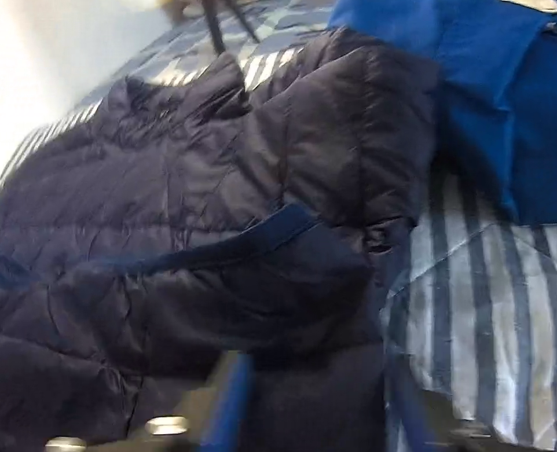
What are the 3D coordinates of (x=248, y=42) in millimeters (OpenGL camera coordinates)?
(-60, 334, -588)

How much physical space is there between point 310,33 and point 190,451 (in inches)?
24.31

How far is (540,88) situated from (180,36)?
2.758 feet

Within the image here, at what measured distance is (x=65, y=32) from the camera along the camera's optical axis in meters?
0.636

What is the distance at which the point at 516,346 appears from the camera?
0.146 metres

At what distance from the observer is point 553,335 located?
5.60 inches

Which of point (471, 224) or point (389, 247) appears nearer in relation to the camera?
point (389, 247)

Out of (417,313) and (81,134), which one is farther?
(81,134)

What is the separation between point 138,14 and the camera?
0.849m

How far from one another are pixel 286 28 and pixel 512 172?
553 millimetres

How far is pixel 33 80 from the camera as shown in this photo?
0.590m

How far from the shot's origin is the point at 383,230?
0.161 meters

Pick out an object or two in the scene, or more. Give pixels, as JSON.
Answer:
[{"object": "puffer jacket", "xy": [173, 187]}]

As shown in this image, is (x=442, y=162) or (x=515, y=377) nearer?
(x=515, y=377)

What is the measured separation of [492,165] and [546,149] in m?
0.045

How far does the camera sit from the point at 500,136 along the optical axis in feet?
0.564

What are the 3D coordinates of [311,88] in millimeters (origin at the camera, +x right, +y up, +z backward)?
(18, 82, -201)

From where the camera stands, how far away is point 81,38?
69.0cm
